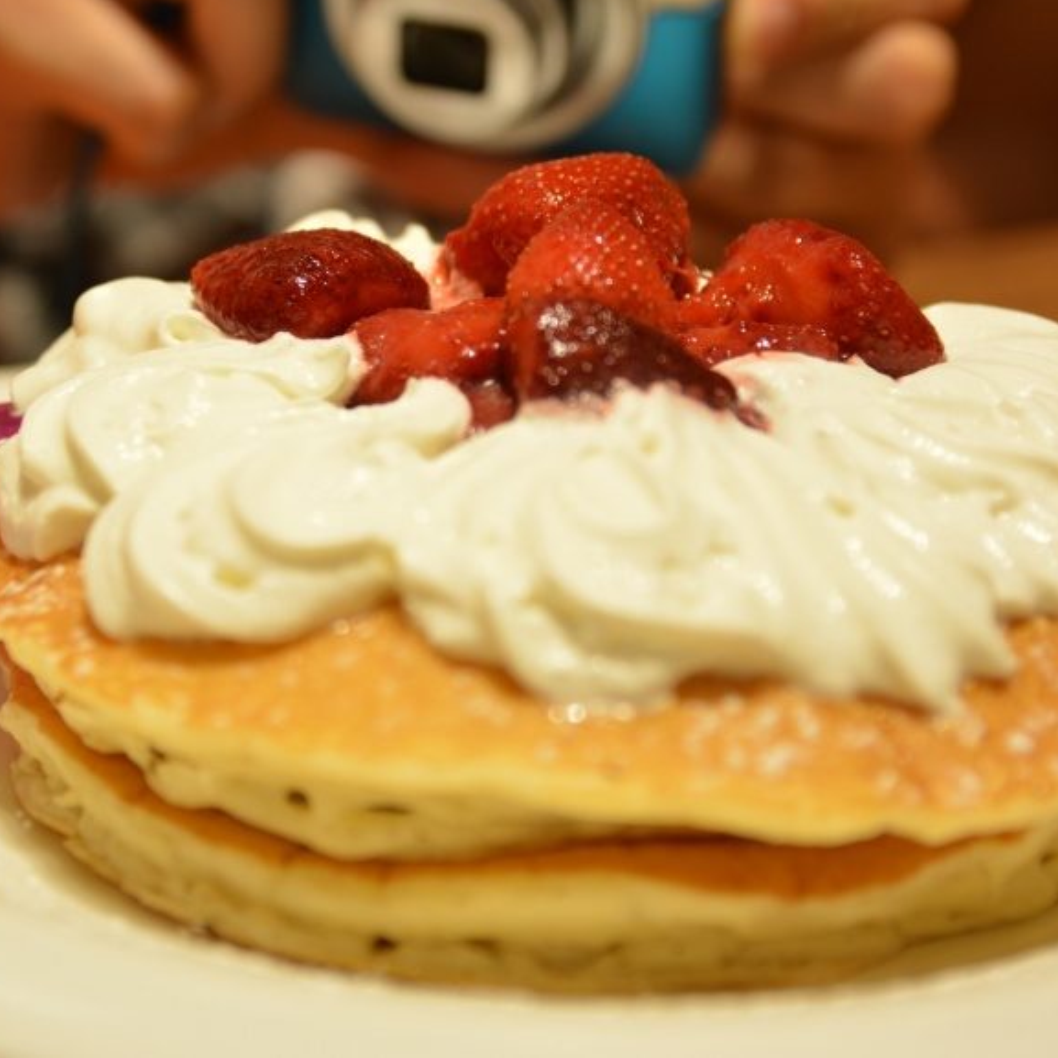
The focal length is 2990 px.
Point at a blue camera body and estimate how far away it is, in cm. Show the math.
Pixel: (624, 125)
Endpoints: (290, 50), (717, 99)
Size in pixels = √((717 - 290)² + (99 - 50)²) = 430 px
Real size ≈ 8.4 cm
Depth = focal length · real size / size in pixels = 2990 · 8.4 / 430 = 58.4 cm
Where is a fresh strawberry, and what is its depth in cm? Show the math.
Pixel: (813, 297)
Endpoints: (716, 272), (939, 336)
Size in pixels = √((939 - 716)² + (336 - 272)²) = 232 px
Real size ≈ 3.1 cm
Depth = focal length · real size / size in pixels = 2990 · 3.1 / 232 = 40.0 cm
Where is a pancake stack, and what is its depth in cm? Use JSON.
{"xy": [580, 796], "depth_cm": 33.1}
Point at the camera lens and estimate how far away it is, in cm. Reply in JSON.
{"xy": [486, 6], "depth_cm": 55.0}
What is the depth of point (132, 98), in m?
0.621
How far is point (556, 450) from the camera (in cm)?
36.0
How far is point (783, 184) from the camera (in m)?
0.652
